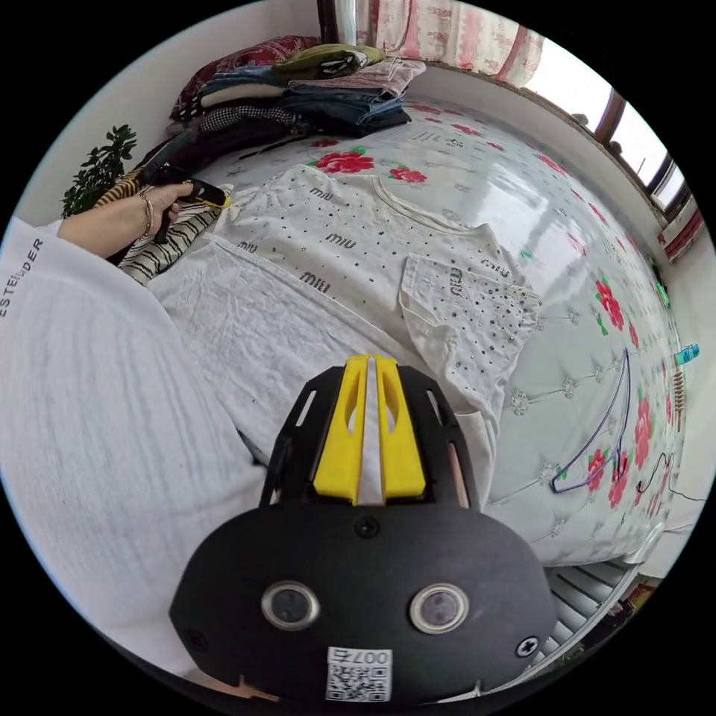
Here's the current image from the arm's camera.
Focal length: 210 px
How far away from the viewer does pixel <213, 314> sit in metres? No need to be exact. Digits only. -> 0.32
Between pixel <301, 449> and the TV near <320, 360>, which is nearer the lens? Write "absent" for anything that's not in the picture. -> absent
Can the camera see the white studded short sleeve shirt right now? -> yep
